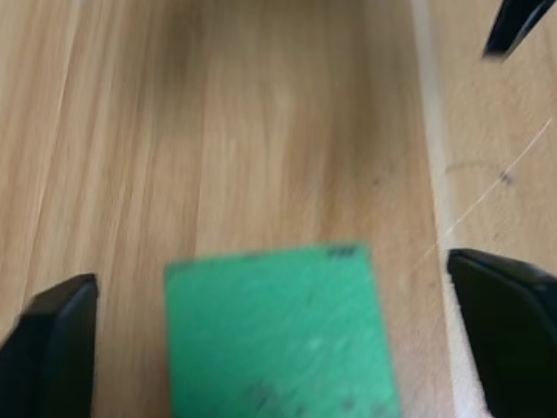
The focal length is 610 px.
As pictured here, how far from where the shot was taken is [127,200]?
21.4 centimetres

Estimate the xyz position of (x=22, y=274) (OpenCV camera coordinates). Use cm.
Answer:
(-8.8, 2.2, 19.8)

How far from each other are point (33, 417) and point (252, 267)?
0.067 m

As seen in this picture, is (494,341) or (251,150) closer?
(494,341)

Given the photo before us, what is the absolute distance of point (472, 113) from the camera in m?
0.235

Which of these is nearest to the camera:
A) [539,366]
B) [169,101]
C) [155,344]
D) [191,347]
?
[539,366]

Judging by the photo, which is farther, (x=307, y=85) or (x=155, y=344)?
(x=307, y=85)

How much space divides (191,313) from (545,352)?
2.66 inches

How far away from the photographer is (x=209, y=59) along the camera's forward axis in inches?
9.58

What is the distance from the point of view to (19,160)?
0.718 feet

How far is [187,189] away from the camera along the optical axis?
0.217 meters

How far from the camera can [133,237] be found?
208mm

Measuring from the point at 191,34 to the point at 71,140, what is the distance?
2.58 inches

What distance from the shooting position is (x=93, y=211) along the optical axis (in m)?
0.211

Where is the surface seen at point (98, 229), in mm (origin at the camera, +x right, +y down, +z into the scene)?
(-63, 7, 208)

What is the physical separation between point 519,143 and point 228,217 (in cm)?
10.6

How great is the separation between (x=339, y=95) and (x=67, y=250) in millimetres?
116

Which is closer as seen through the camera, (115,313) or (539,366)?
(539,366)

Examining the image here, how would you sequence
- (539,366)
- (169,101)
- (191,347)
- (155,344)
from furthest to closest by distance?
(169,101)
(155,344)
(191,347)
(539,366)

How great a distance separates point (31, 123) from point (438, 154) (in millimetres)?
151

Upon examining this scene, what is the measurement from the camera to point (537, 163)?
226 mm

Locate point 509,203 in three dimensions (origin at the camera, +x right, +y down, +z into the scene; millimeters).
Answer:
(77, -1, 218)

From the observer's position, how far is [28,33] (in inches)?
9.71
